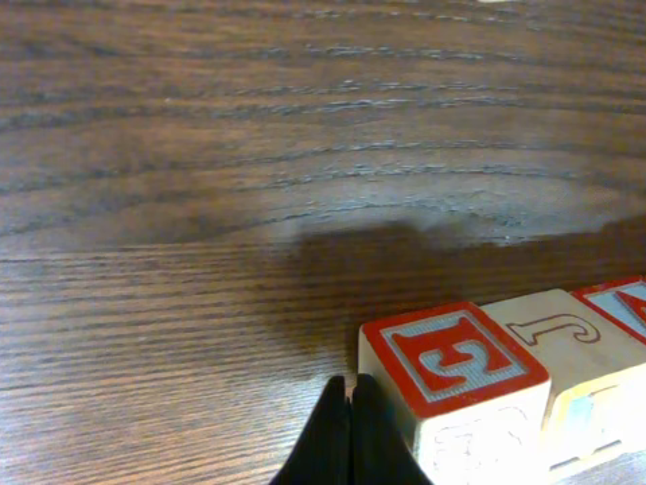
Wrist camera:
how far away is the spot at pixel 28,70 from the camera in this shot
6.4 cm

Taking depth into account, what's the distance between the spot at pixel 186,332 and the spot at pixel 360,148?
4.9 cm

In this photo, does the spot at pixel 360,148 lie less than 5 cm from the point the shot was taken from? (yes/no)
no

